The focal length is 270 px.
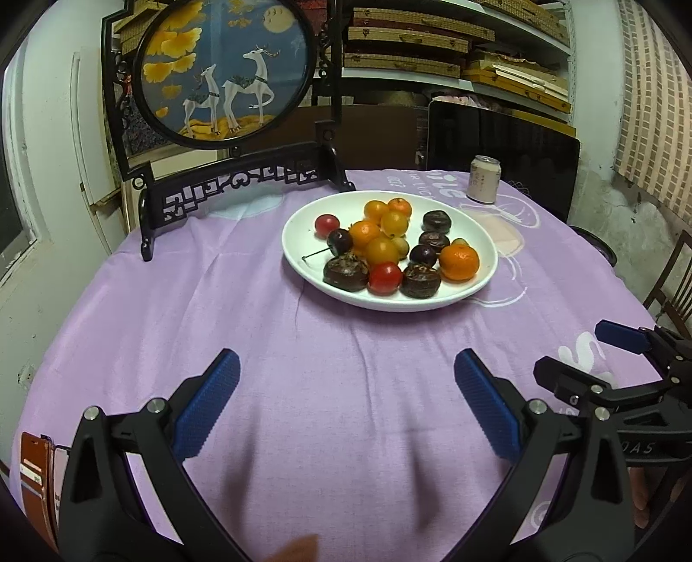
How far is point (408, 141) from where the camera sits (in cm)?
106.0

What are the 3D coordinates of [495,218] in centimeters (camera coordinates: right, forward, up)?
(27.1, 42.2, 10.0)

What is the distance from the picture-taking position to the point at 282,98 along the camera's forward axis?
0.376 meters

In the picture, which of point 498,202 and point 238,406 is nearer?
point 238,406

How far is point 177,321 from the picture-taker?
235 millimetres

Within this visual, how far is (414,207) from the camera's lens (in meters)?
0.397

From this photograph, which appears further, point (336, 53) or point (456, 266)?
point (336, 53)

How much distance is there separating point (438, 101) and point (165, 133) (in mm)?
1024

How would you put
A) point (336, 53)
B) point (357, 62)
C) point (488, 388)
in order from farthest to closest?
point (357, 62) > point (336, 53) > point (488, 388)

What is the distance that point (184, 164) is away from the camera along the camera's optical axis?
37.76 inches

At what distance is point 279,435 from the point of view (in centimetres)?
15.7

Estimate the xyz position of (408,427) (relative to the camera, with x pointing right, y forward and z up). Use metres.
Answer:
(0.044, 0.162, -0.109)

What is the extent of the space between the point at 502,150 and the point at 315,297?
123.8cm

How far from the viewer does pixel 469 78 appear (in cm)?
90.9

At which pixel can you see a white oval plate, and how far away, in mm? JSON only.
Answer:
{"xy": [480, 234], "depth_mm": 318}

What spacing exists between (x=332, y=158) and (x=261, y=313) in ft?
1.122

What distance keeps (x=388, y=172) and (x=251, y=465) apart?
0.622m

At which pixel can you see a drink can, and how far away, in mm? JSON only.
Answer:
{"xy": [485, 178], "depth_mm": 452}

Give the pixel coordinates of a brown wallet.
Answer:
(37, 480)

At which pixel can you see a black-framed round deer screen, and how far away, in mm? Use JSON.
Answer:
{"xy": [225, 69], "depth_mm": 293}

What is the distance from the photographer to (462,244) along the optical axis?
271 mm
